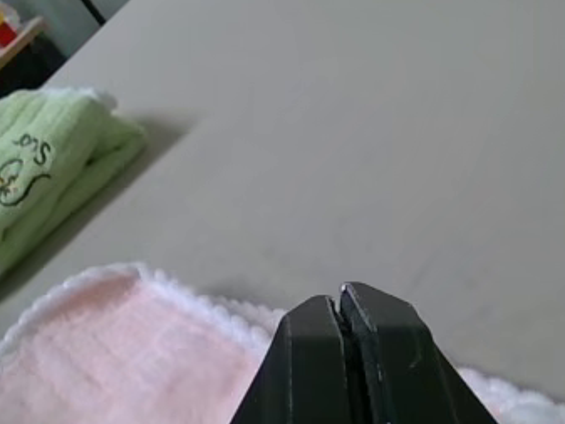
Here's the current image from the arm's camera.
Distance of the spot at pixel 32,173 from the lens? Answer: 0.392 m
In terms of distance from the camera, does the spot at pixel 237,106 exceed the spot at pixel 525,200? Answer: yes
Farther one, the spot at pixel 245,203 or the spot at pixel 47,315? Answer: the spot at pixel 245,203
what is distance between the spot at pixel 237,106 and the spot at pixel 32,173 Answer: 0.127 m
From this vantage point, how far off is the spot at pixel 332,218? Answer: 0.272 m
How much distance lies between the spot at pixel 245,203 and the spot at pixel 47,315, point to point? Answer: 0.104 m
